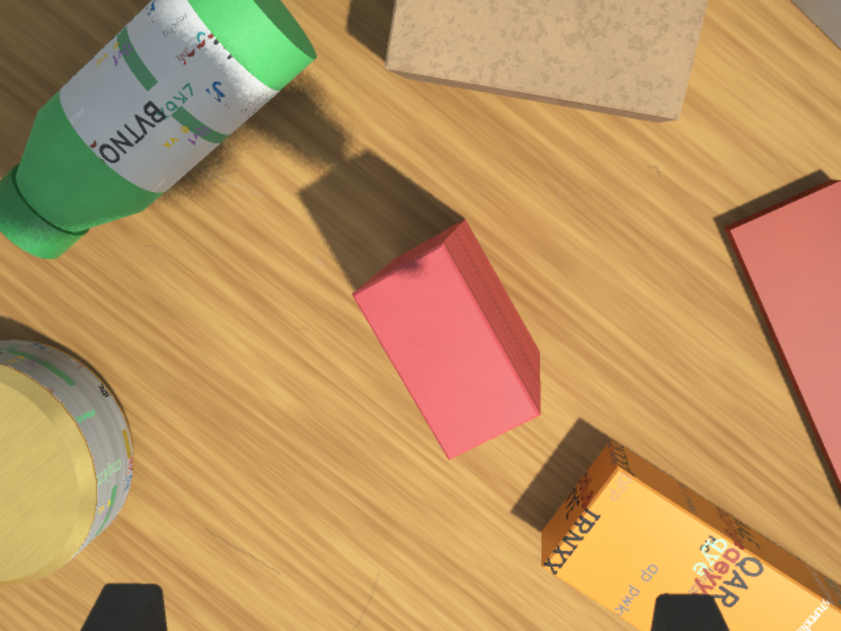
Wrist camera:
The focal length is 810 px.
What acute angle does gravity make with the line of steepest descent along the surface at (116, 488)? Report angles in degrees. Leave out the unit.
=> 0
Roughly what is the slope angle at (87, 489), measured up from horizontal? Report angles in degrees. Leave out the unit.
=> 45
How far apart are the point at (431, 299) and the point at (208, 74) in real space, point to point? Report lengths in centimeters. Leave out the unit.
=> 9.4
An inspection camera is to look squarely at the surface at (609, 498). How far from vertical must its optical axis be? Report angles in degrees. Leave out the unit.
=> 0
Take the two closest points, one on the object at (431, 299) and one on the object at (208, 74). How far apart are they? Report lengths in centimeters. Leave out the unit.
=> 6.3
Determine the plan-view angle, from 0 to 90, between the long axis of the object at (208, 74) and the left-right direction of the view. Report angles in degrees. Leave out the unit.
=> 38
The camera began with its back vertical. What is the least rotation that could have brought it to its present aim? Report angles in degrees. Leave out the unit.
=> 75
